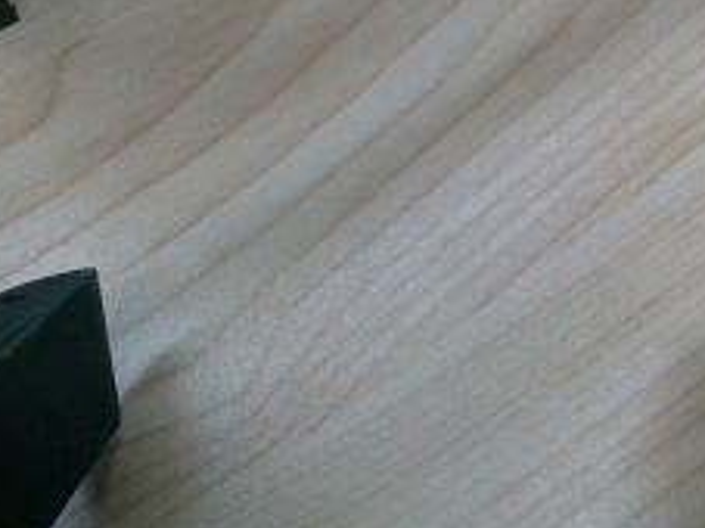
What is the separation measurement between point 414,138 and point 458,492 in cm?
5.7

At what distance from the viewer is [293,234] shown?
4.13 inches

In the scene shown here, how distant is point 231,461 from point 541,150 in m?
0.069

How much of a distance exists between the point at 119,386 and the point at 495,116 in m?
0.073

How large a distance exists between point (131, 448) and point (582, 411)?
6.2 cm

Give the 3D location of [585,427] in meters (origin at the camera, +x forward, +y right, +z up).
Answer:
(0.091, 0.032, -0.022)

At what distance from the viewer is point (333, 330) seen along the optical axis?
9.8 centimetres

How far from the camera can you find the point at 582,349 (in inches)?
3.76

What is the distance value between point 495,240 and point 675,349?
31mm

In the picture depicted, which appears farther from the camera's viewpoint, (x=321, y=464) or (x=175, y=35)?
(x=175, y=35)

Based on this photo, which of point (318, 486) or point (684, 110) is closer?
point (318, 486)

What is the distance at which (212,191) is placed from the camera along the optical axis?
0.109 meters

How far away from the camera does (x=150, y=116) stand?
0.116 metres

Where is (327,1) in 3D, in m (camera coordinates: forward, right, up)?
(0.127, -0.004, 0.048)

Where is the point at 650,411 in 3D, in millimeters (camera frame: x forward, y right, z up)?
(91, 42, -21)

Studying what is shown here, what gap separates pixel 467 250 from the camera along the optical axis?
10.3 cm

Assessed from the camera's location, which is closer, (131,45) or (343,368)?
(343,368)

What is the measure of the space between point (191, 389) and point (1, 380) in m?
0.033

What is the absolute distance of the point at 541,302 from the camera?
0.099m

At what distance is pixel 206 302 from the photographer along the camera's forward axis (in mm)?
100

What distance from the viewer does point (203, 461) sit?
9.0 cm
